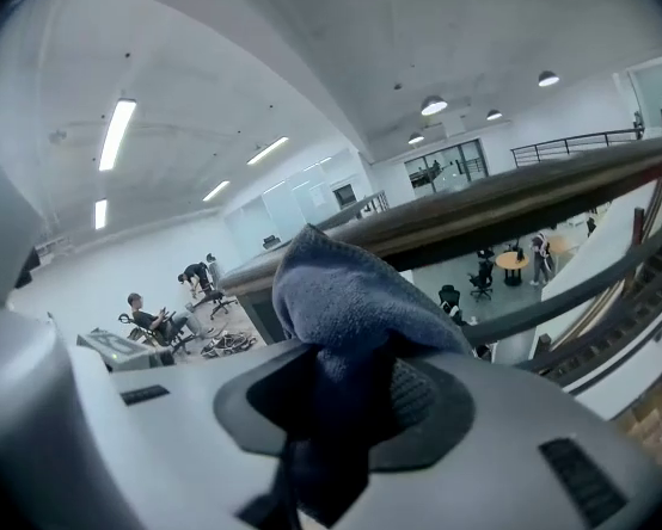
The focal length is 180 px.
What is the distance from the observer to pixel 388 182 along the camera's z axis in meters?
7.209

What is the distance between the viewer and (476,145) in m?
5.490

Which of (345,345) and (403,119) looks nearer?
(345,345)

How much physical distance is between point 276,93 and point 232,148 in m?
2.201

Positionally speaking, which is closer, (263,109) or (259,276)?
(259,276)

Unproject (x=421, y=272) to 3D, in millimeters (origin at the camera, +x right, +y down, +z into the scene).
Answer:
(3748, 364, 7025)

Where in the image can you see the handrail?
[507,203]

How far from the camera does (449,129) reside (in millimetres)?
4468

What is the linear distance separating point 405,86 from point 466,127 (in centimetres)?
414.7

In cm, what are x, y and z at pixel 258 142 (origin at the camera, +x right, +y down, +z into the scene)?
(-217.0, -354.4, 444.2)

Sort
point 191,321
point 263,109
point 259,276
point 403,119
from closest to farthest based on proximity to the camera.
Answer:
1. point 259,276
2. point 191,321
3. point 263,109
4. point 403,119

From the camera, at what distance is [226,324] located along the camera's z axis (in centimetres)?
319.9

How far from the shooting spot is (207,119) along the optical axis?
9.345 ft

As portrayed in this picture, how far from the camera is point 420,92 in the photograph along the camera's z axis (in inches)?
121.02

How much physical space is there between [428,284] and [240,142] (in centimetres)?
763.3

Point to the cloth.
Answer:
[344, 301]

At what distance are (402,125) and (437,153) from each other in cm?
282.6

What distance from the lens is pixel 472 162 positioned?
5.869 metres

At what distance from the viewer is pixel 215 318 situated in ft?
12.112
